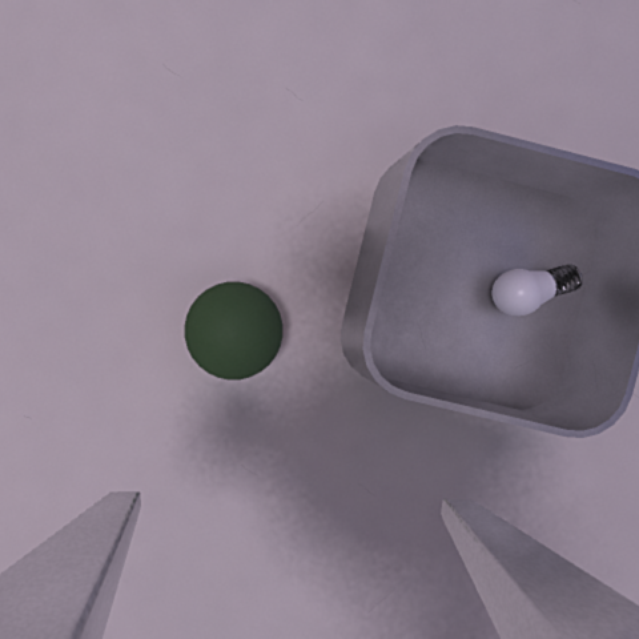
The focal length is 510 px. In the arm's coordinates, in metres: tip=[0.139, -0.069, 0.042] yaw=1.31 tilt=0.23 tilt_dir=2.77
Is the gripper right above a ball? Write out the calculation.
Ball: at (233, 330)
Spot straight below the gripper: (260, 392)
Offset right in the image ≈ -0.013 m
Offset up in the image ≈ 0.030 m
Image right, in the arm's axes = (cos(yaw), sin(yaw)) = (cos(1.31), sin(1.31)) = (0.258, 0.966)
Image up, in the arm's axes = (-sin(yaw), cos(yaw)) = (-0.966, 0.258)
Move = offset right × image right + offset up × image up = -0.013 × (0.258, 0.966) + 0.030 × (-0.966, 0.258) = (-0.032, -0.005) m
Goal = tip + move = (0.139, -0.069) + (-0.032, -0.005) = (0.107, -0.074) m
Length of the move = √((-0.032)² + (-0.005)²) = 0.032 m
Lined up (within 0.02 m)? 0.032 ≥ 0.02, so no
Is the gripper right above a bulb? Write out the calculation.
Bulb: at (533, 288)
Spot straight below the gripper: (260, 392)
Offset right in the image ≈ 0.108 m
Offset up in the image ≈ 0.049 m
Image right, in the arm's axes = (cos(yaw), sin(yaw)) = (cos(1.31), sin(1.31)) = (0.258, 0.966)
Image up, in the arm's axes = (-sin(yaw), cos(yaw)) = (-0.966, 0.258)
Move = offset right × image right + offset up × image up = 0.108 × (0.258, 0.966) + 0.049 × (-0.966, 0.258) = (-0.019, 0.117) m
Goal = tip + move = (0.139, -0.069) + (-0.019, 0.117) = (0.120, 0.048) m
Length of the move = √((-0.019)² + 0.117²) = 0.119 m
Lined up (within 0.02 m)? 0.119 ≥ 0.02, so no
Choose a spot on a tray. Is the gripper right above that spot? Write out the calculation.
Tray: at (485, 234)
Spot straight below the gripper: (260, 392)
Offset right in the image ≈ 0.098 m
Offset up in the image ≈ 0.073 m
Image right, in the arm's axes = (cos(yaw), sin(yaw)) = (cos(1.31), sin(1.31)) = (0.258, 0.966)
Image up, in the arm's axes = (-sin(yaw), cos(yaw)) = (-0.966, 0.258)
Move = offset right × image right + offset up × image up = 0.098 × (0.258, 0.966) + 0.073 × (-0.966, 0.258) = (-0.045, 0.114) m
Goal = tip + move = (0.139, -0.069) + (-0.045, 0.114) = (0.094, 0.045) m
Length of the move = √((-0.045)² + 0.114²) = 0.123 m
Lined up (within 0.02 m)? 0.123 ≥ 0.02, so no
